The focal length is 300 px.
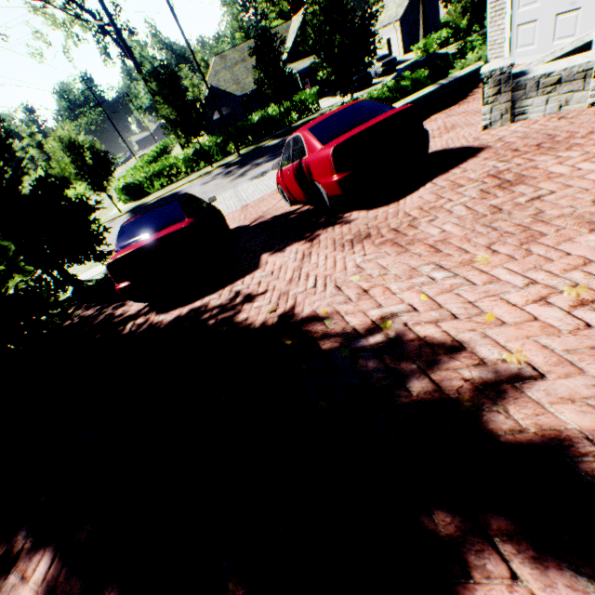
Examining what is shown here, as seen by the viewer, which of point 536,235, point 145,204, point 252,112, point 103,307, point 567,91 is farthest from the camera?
point 252,112

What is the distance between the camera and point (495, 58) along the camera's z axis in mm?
9617

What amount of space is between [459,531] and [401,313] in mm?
1640

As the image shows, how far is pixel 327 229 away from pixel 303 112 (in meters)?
25.5

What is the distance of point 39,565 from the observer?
2.26 meters

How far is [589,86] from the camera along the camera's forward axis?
4.34 meters

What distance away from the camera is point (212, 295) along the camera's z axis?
16.6ft

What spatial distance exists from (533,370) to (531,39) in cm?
1143

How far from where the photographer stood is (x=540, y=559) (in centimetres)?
135

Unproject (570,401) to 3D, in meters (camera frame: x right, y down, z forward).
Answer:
(1.62, 0.62, 1.77)

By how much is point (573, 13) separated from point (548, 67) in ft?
18.4

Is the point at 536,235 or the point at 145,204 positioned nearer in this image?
the point at 536,235

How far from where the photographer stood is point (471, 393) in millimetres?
2006

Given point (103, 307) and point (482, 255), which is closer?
point (482, 255)

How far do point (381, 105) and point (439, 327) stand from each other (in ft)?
14.8

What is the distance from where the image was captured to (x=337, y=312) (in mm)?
3115

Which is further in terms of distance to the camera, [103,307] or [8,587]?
[103,307]

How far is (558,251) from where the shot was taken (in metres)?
2.64

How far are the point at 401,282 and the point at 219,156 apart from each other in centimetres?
2758

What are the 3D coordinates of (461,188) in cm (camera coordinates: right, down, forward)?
(226, -150, 409)

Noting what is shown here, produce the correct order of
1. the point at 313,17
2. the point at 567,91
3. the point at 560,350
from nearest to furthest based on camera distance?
the point at 560,350 < the point at 567,91 < the point at 313,17

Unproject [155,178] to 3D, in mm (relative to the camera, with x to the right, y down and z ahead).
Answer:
(-11959, -10077, 25094)

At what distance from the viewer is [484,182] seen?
398 centimetres
